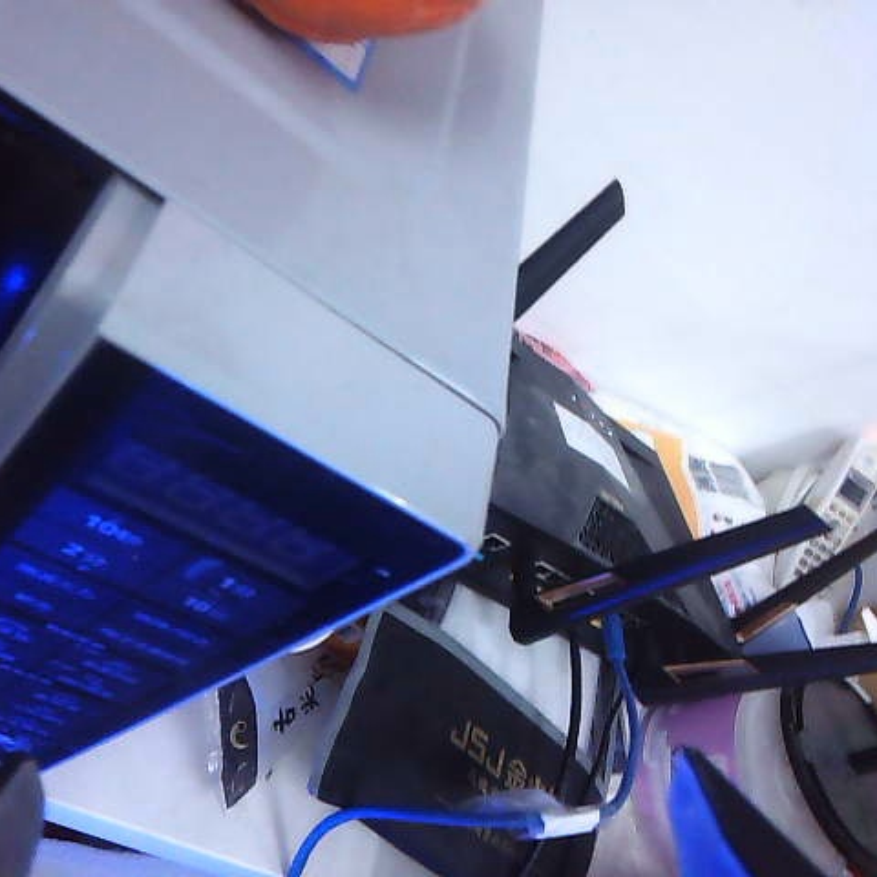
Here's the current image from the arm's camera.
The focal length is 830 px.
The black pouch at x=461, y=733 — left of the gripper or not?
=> No
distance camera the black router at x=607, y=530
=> Roughly 19.3 inches
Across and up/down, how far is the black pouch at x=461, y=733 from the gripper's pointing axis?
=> 0.7 inches right, then 10.2 inches down
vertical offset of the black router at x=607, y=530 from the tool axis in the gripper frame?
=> 8.7 inches down
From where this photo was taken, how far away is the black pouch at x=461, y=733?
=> Roughly 16.2 inches
